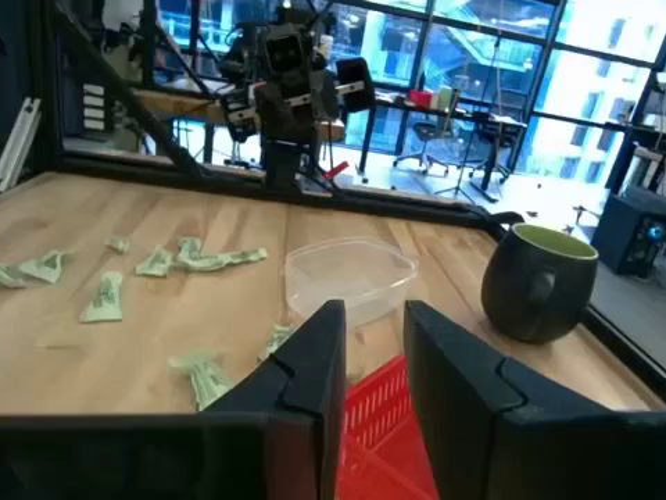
### what depth is the point at x=534, y=342 at
Give it in m.
About 0.4 m

### which of the point at x=650, y=168 and the point at x=351, y=224 does the camera see from farther away
The point at x=650, y=168

### Compute the depth of the point at x=630, y=102 in camera coordinates. Give it in m.
About 4.3 m

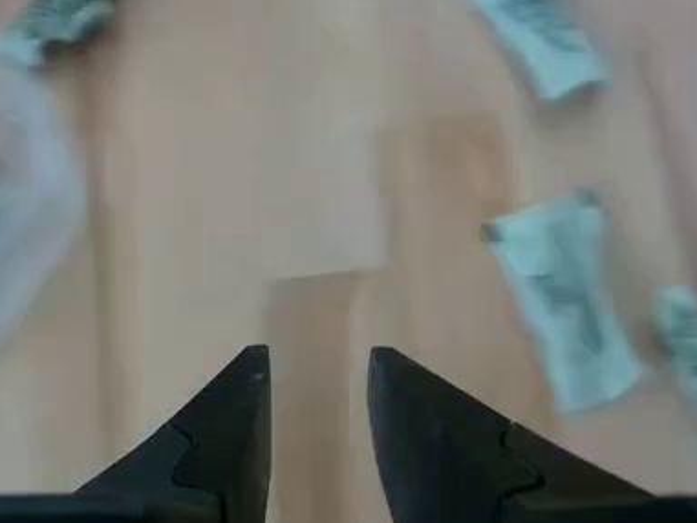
### what depth is the point at x=372, y=492 at
Give it in m.
About 0.2 m

### Compute the depth of the point at x=149, y=138 in camera coordinates. Give it in m.
About 0.2 m

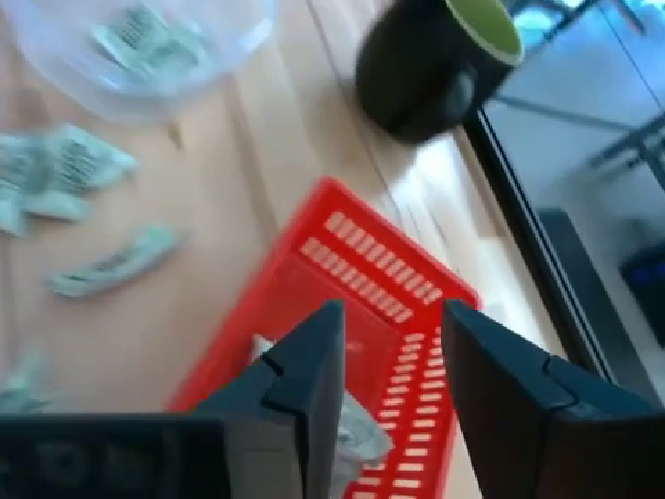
### what depth is the point at x=265, y=185 at
Give it in m.
About 0.3 m

### Compute the depth of the point at x=489, y=173 in camera coordinates. Give it in m.
About 0.4 m

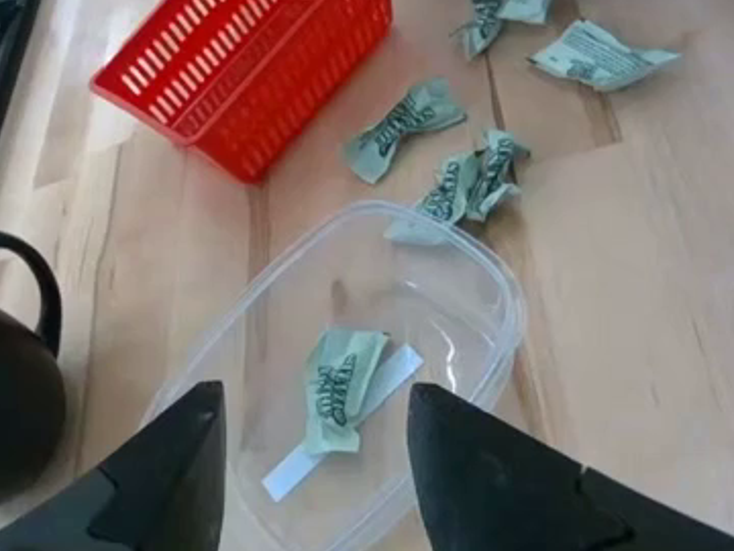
### what depth is the point at x=90, y=115 at
Give it in m.
About 0.4 m

### Compute the depth of the point at x=392, y=15 in camera coordinates. Give it in m.
About 0.4 m

